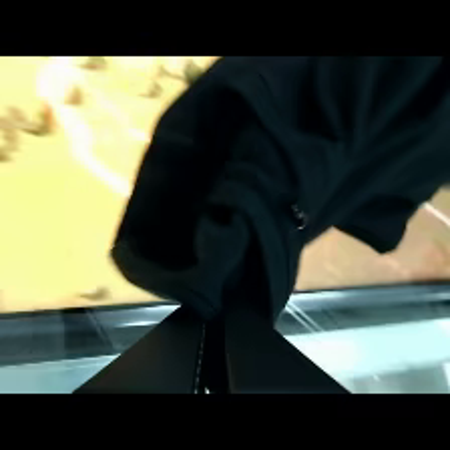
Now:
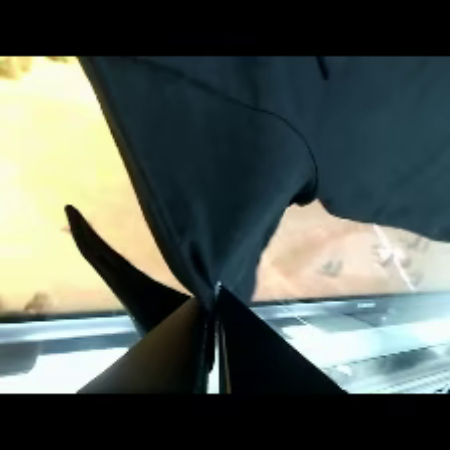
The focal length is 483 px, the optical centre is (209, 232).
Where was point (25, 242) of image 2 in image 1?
[77, 237]
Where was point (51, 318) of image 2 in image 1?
[115, 306]
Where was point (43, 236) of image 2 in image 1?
[92, 230]
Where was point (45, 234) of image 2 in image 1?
[93, 228]
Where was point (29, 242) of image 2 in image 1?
[81, 236]
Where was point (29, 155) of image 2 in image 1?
[65, 161]
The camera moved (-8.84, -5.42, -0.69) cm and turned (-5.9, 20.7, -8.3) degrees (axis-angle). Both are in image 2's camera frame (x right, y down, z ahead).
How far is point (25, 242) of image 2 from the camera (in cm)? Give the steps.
In image 1: (77, 237)
Lens distortion: small
With the camera's turn undone = (77, 237) rotated by (5.9, -20.7, 8.3) degrees = (-138, 145)
Parallax in x = -138 - 25 = -163 px
Pixels from centre = -138 - 209 = -347 px
Depth = (focal length * move right - pixels from centre * move ahead) / parallax = (483 * (-8.84) - (-347) * (-0.69)) / (-163) = (-4269.72 - 239.43) / (-163) = -4509.15 / (-163) = 27.7 cm
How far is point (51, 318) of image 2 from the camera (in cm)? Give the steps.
In image 1: (115, 306)
Lens distortion: small
With the camera's turn undone = (115, 306) rotated by (5.9, -20.7, 8.3) degrees = (-95, 233)
Parallax in x = -95 - 51 = -146 px
Pixels from centre = -95 - 209 = -304 px
Depth = (focal length * move right - pixels from centre * move ahead) / parallax = (483 * (-8.84) - (-304) * (-0.69)) / (-146) = (-4269.72 - 209.76) / (-146) = -4479.48 / (-146) = 30.7 cm
